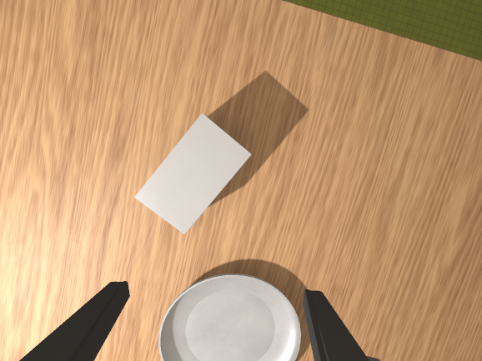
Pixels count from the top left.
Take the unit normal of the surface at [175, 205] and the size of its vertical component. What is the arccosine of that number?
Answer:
0 degrees
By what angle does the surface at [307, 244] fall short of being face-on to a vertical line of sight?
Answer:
0 degrees
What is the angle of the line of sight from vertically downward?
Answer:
10 degrees
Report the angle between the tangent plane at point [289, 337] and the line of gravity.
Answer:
63 degrees
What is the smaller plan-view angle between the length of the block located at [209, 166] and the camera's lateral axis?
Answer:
50 degrees
